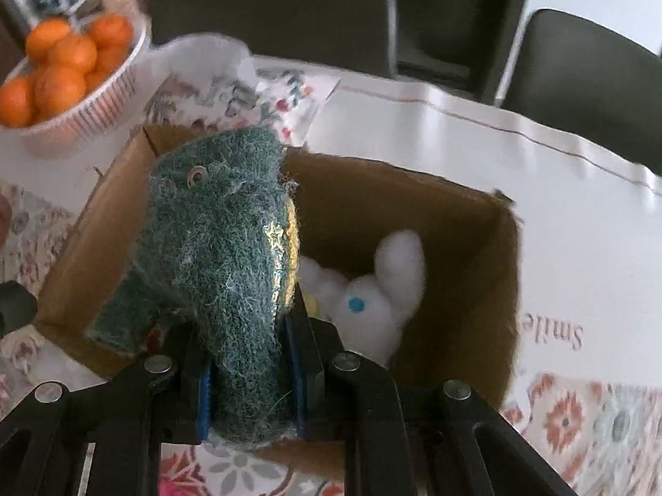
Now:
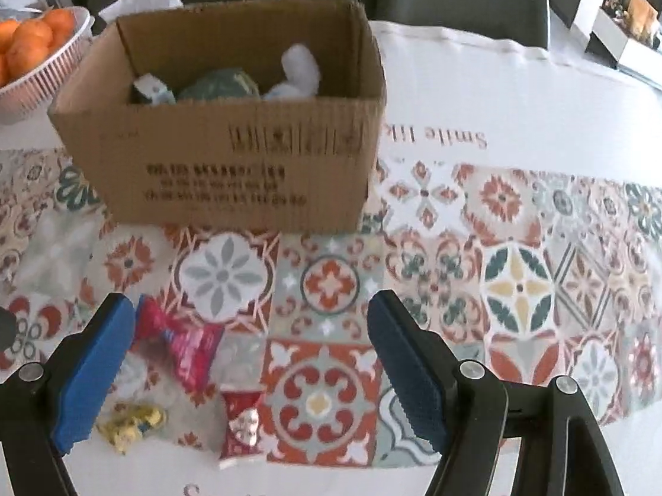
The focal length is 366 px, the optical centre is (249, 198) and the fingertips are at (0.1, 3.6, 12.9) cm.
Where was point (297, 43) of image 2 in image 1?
[406, 230]
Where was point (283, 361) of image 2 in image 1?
out of view
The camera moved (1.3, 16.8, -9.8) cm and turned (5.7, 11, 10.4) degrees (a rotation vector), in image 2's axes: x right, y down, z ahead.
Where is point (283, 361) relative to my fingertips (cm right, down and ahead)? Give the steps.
Same point in image 1: out of view, so can't triangulate
Estimated depth ≈ 26.4 cm
Right of the camera ≈ 2.7 cm
Down from the camera ≈ 12.7 cm
From the fingertips = (right, down, depth) - fingertips = (2.7, 12.7, 26.4) - (0.1, 3.6, 12.9) = (2.6, 9.1, 13.5) cm
Would closing now pinch that exact spot? no
